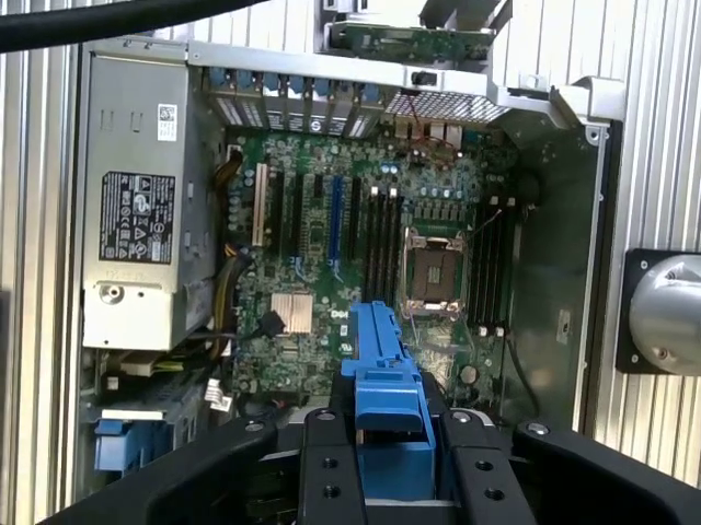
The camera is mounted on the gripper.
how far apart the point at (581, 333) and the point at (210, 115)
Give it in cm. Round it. Just about 37 cm.
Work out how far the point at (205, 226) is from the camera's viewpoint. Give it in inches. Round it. Looks like 15 in.
